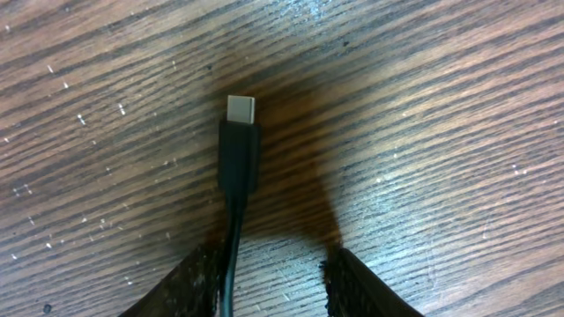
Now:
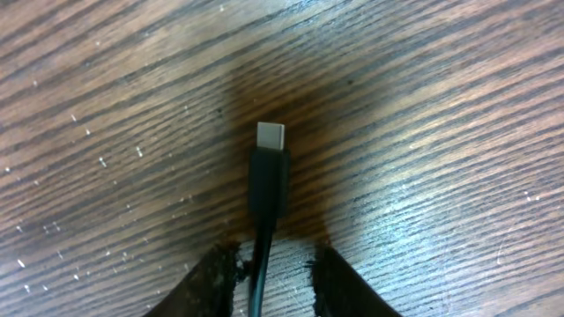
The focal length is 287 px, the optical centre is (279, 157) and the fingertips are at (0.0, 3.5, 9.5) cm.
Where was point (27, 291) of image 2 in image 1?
out of view
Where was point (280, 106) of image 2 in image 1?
[273, 64]
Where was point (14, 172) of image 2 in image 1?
out of view
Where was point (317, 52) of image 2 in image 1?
[313, 9]
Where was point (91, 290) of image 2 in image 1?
[64, 260]
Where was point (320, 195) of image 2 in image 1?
[310, 162]
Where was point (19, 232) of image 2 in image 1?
out of view
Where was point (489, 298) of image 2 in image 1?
[473, 273]
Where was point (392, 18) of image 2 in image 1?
out of view
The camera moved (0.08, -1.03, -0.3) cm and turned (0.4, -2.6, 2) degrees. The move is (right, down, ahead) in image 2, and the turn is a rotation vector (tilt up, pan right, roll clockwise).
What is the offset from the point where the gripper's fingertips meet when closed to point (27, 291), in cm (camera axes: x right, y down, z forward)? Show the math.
In image 1: out of view, so can't triangulate
Depth by eye ≈ 10.5 cm
Right of the camera = (x − centre x) × depth / focal length = (27 − 279) × 10.5 / 287 = -9.2 cm
Down from the camera = (y − centre y) × depth / focal length = (291 − 157) × 10.5 / 287 = 4.9 cm
Offset = (right, down, depth) − fingertips = (-9.2, 4.9, 10.5) − (0.0, 3.5, 9.5) = (-9.2, 1.4, 1.0) cm
Would the fingertips close on that exact spot? no
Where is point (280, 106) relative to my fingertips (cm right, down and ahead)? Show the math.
In image 1: (273, 64)
Lens distortion: small
With the camera's turn undone = (273, 64) rotated by (-0.4, 2.6, -2) degrees = (283, 66)
Parallax in y = 66 − 106 = -40 px
Pixels from centre = 66 − 157 = -91 px
Depth = (focal length × move down − pixels from centre × move ahead) / parallax = (287 × (-1.03) − (-91) × (-0.3)) / (-40) = (-295.61 − 27.3) / (-40) = -322.91 / (-40) = 8.1 cm
Right of the camera = (x − centre x) × depth / focal length = (280 − 279) × 8.1 / 287 = 0.0 cm
Down from the camera = (y − centre y) × depth / focal length = (106 − 157) × 8.1 / 287 = -1.4 cm
Offset = (right, down, depth) − fingertips = (0.0, -1.4, 8.1) − (0.0, 3.5, 9.5) = (0.0, -4.9, -1.4) cm
Would the fingertips close on that exact spot? no
